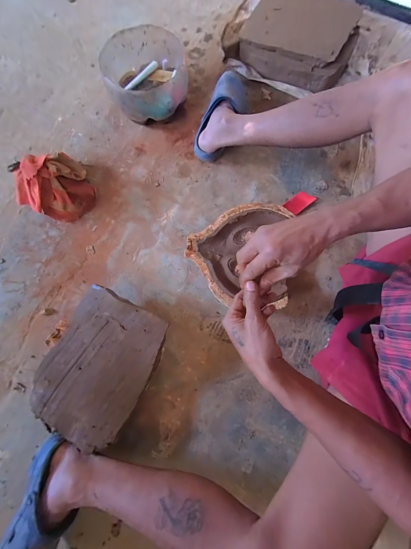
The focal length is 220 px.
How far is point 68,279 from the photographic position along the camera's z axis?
61.9 cm

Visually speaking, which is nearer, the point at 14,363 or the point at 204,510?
the point at 204,510

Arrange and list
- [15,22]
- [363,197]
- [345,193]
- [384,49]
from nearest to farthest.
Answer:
[363,197] → [345,193] → [384,49] → [15,22]

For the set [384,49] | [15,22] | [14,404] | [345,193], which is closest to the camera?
[14,404]

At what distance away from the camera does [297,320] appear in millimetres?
569

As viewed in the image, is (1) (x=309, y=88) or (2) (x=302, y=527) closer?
(2) (x=302, y=527)

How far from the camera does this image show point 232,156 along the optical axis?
0.67m

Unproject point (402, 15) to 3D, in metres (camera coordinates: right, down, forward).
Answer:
(0.646, -0.848, 0.737)

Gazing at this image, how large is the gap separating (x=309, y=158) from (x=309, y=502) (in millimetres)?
783

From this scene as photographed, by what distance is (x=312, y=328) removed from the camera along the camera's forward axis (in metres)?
0.57

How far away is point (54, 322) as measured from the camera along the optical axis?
588mm

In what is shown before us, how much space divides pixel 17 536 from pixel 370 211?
2.567ft

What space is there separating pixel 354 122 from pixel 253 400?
0.63 m

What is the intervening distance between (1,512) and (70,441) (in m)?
0.24

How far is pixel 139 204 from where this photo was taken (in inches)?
25.74

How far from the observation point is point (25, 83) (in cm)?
74.6

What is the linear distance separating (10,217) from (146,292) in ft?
1.53

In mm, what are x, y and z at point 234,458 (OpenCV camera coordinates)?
(65, 410, 503)

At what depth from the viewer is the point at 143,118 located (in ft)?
2.18

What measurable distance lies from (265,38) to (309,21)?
5.55 inches

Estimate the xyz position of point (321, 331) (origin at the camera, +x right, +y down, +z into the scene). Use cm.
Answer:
(29.0, 14.2, 56.2)

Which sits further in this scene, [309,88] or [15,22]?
[15,22]

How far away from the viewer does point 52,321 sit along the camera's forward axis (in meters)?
0.59
